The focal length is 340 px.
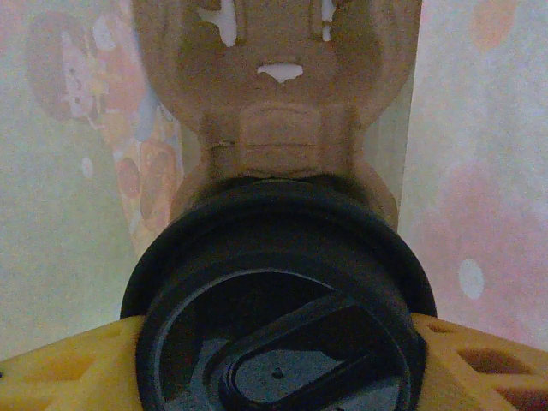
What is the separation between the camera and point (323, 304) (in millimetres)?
78

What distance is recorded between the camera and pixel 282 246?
72mm

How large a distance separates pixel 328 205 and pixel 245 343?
0.130 ft

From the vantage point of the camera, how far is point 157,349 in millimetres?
75

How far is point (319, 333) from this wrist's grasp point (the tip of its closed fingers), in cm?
1.6

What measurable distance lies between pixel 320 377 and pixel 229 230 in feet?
0.14

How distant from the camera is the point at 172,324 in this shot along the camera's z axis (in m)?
0.08

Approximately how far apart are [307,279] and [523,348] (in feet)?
0.15

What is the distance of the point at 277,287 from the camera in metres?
0.08

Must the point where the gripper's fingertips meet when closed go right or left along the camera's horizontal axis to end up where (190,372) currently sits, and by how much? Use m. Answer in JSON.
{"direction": "left", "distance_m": 0.021}

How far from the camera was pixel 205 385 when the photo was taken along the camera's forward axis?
8.6 cm

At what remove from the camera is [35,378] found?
0.217 feet

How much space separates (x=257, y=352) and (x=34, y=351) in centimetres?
4.9

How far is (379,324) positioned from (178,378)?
50 mm

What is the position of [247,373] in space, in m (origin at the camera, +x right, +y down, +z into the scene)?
(-0.006, 0.043, 0.085)

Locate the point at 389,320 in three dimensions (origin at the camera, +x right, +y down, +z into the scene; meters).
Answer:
(0.025, 0.024, 0.071)

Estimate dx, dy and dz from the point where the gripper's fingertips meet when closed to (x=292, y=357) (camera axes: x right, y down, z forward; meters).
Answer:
(0.004, 0.003, -0.009)

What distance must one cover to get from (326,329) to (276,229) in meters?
0.03

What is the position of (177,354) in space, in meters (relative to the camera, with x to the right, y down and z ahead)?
(-0.022, 0.035, 0.080)

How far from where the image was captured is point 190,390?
0.279ft

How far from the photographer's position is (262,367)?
0.277 feet
